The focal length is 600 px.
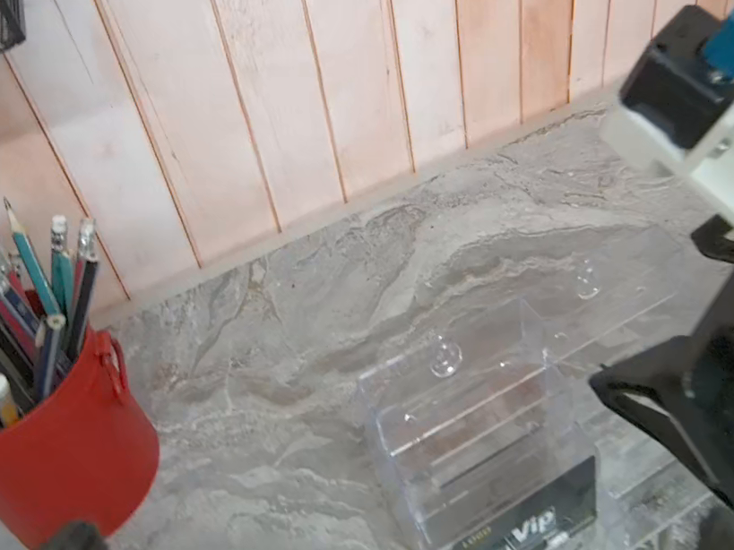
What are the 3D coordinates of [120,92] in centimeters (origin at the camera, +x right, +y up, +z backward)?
(-17.9, 12.6, -43.9)

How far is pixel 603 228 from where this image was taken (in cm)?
48.1

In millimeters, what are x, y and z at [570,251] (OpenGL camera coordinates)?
(162, 19, -471)

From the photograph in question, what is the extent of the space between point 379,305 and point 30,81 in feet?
0.930

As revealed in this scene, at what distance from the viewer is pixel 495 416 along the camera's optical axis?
1.287ft

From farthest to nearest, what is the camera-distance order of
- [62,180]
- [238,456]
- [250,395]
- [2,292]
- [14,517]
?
[62,180], [250,395], [238,456], [14,517], [2,292]

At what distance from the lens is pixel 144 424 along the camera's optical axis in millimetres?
396

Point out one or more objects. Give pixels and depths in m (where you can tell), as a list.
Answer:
- clear acrylic rack (484, 420)
- black credit card (531, 533): 0.326 m

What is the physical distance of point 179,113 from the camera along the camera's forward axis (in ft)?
1.532

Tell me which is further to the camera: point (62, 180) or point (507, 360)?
point (62, 180)

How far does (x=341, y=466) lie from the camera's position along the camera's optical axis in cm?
38.8

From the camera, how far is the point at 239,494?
387 mm

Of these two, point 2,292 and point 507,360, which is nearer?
point 2,292

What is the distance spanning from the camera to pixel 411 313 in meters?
0.454

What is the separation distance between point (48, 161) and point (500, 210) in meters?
0.354

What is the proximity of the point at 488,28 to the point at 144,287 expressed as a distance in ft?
1.239

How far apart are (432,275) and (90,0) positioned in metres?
0.303

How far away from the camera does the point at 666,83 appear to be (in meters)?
0.171
